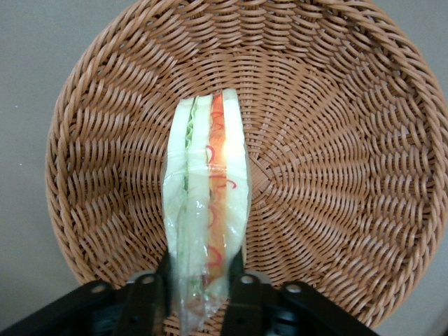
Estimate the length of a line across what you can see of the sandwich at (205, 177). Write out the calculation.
Actual size ≈ 13.8 cm
Opposite edges: (201, 96), (212, 315)
Apparent size = √((212 − 201)² + (315 − 96)²) = 219 px
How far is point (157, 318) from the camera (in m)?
0.097
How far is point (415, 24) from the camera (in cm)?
24.3
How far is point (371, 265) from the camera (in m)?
0.223
